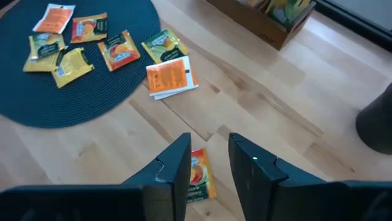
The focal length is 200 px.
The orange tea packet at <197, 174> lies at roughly 12 in from the camera.
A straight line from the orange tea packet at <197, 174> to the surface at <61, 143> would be 10 in long.
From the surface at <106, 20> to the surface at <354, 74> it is 20 in.
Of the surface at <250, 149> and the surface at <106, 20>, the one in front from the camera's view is the surface at <250, 149>.
